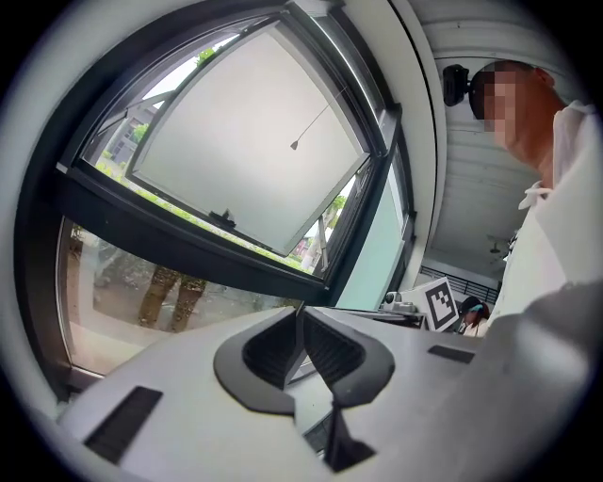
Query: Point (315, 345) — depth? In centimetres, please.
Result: 8.6 cm
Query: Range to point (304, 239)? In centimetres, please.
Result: 78.5 cm
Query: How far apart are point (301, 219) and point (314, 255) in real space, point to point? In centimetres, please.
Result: 20.5 cm
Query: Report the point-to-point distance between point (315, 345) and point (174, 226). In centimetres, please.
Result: 27.9 cm
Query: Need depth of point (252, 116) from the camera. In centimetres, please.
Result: 41.1 cm
